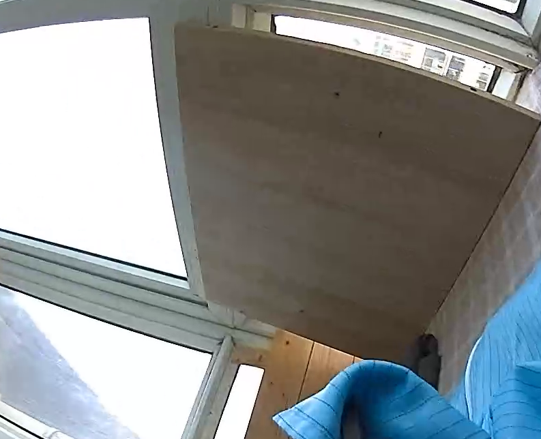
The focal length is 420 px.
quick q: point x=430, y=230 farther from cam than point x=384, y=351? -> No.
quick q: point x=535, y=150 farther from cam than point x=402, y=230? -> No.
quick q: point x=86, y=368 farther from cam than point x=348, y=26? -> Yes.
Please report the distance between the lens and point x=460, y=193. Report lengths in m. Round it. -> 0.47 meters.
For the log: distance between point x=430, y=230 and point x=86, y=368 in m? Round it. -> 0.99 meters.
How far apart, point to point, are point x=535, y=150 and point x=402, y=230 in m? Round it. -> 0.23 meters.
